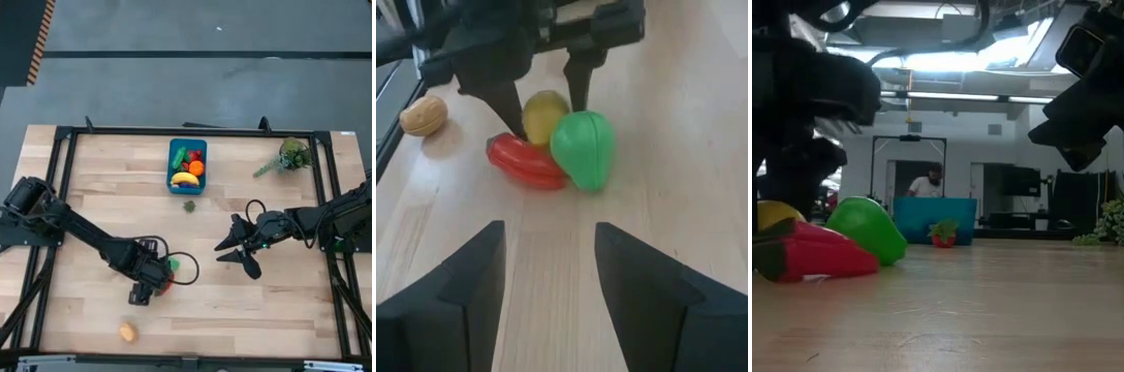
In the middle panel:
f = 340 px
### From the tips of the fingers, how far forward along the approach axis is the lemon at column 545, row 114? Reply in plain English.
Looks like 18.5 centimeters.

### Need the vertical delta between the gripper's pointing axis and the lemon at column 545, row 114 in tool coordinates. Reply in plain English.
1.3 centimeters up in the tool frame.

